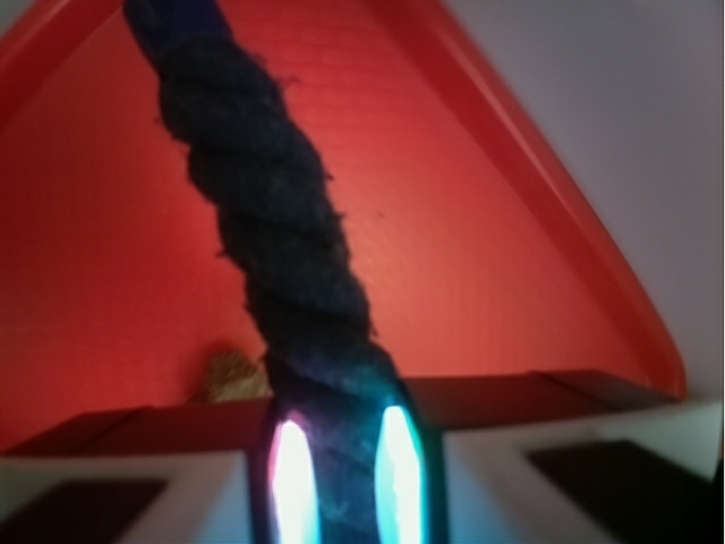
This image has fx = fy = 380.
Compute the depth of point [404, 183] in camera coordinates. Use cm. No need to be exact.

17

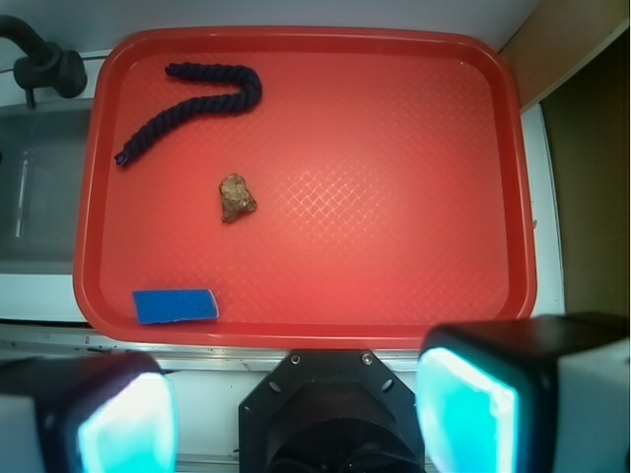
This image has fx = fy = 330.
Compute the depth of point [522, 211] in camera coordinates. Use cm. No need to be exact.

29

